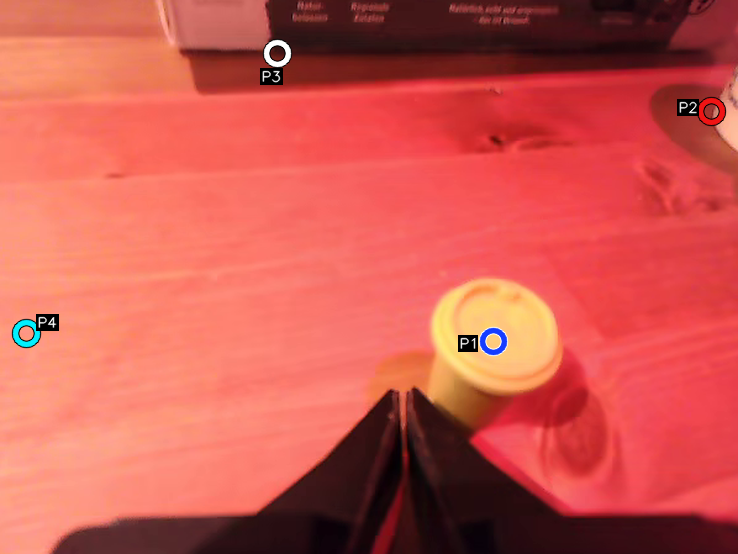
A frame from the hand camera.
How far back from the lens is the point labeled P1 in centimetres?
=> 12.3 centimeters
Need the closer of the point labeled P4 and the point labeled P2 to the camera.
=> The point labeled P4
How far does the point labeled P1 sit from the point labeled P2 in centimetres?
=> 23.8 centimeters
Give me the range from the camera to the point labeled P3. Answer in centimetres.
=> 26.1 centimeters
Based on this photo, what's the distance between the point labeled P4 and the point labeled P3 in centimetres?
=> 16.9 centimeters
